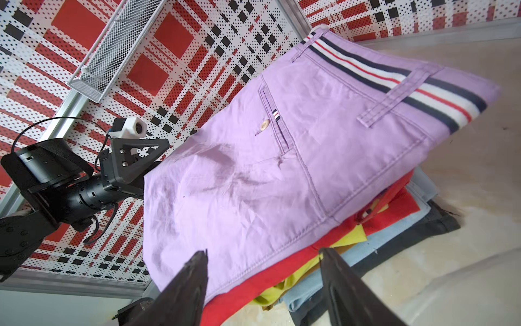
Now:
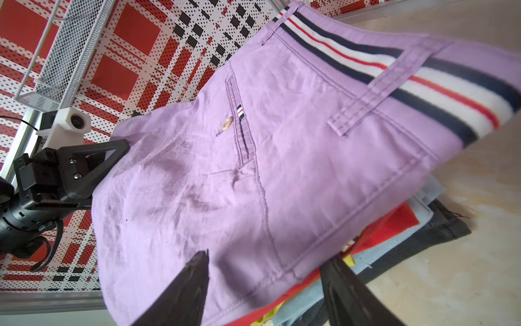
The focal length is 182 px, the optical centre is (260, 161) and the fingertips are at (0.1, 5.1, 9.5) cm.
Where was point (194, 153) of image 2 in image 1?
[237, 151]
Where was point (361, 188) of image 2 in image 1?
[383, 159]
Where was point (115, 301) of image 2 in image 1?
[161, 265]
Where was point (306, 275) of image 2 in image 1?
[343, 220]
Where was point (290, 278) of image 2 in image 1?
[332, 222]
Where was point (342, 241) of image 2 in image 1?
[370, 194]
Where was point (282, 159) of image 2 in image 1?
[320, 145]
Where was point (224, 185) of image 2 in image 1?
[271, 167]
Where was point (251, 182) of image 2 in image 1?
[295, 162]
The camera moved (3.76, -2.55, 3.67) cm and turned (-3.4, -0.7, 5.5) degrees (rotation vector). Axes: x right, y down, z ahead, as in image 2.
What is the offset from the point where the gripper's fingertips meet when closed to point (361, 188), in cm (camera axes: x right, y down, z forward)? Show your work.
Same point in image 1: (383, 159)
Lens distortion: small
With the camera's turn undone = (383, 159) rotated by (3.4, 0.7, -5.5) degrees = (386, 136)
Parallax in y = 136 − 188 = -52 px
Pixels from centre = 136 − 161 = -25 px
Depth = (focal length × move down − pixels from centre × move ahead) ÷ parallax = (182 × (-2.55) − (-25) × 3.67) ÷ (-52) = (-464.1 − (-91.75)) ÷ (-52) = -372.35 ÷ (-52) = 7.2 cm
Right of the camera = (x − centre x) × depth ÷ focal length = (361 − 260) × 7.2 ÷ 182 = 4.0 cm
Down from the camera = (y − centre y) × depth ÷ focal length = (188 − 161) × 7.2 ÷ 182 = 1.1 cm
From the fingertips = (right, down, depth) − fingertips = (4.0, 1.1, 7.2) − (0.1, 5.1, 9.5) = (3.9, -4.0, -2.3) cm
If I closed now, would that point be between the fingertips? no
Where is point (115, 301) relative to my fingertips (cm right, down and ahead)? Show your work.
Same point in image 1: (161, 265)
Lens distortion: small
With the camera's turn undone = (161, 265) rotated by (3.4, 0.7, -5.5) degrees = (176, 259)
Parallax in x = 176 − 115 = 61 px
Pixels from centre = 176 − 260 = -84 px
Depth = (focal length × move right − pixels from centre × move ahead) ÷ parallax = (182 × 3.76 − (-84) × 3.67) ÷ 61 = (684.32 − (-308.28)) ÷ 61 = 992.6 ÷ 61 = 16.3 cm
Right of the camera ≈ -13.0 cm
Down from the camera ≈ 11.7 cm
From the fingertips = (right, down, depth) − fingertips = (-13.0, 11.7, 16.3) − (0.1, 5.1, 9.5) = (-13.1, 6.6, 6.8) cm
If I closed now, would that point be between the fingertips? no
